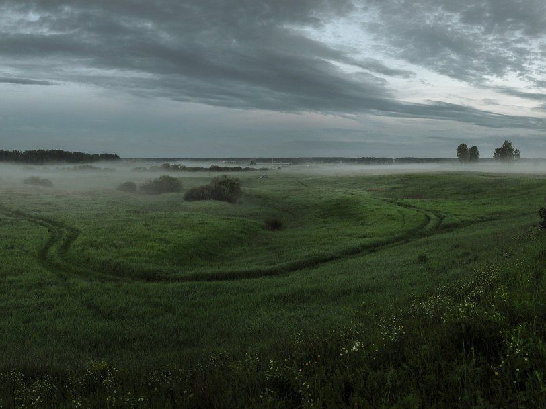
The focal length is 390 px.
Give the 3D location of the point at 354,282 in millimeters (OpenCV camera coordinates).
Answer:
(4398, 4299, 21823)

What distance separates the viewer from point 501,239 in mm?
26323

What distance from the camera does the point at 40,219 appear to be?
137 ft

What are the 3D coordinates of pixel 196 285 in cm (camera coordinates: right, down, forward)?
(-472, 498, 2329)

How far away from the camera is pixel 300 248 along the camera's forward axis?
34.4 metres

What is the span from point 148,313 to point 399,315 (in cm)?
1256

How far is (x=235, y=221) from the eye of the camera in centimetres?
4534

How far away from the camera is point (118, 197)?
212ft

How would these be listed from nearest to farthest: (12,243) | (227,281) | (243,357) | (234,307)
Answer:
(243,357)
(234,307)
(227,281)
(12,243)

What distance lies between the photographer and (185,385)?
24.0 ft

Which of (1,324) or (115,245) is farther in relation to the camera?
(115,245)

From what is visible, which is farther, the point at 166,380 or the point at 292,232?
the point at 292,232

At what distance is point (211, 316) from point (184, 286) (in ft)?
17.5

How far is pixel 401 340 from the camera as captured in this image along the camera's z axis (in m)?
7.53

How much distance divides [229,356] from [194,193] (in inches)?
2354

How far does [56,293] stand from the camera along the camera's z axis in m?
21.0

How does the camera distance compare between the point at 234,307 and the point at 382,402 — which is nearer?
the point at 382,402

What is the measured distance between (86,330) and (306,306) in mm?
10118

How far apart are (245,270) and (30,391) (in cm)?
1949

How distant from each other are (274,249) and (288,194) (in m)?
43.4

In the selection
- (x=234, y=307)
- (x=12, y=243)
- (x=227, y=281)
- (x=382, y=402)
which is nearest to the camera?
(x=382, y=402)

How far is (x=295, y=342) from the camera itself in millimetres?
9878

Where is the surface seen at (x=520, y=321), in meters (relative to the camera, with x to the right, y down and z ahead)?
(4.48, 2.14, 7.55)
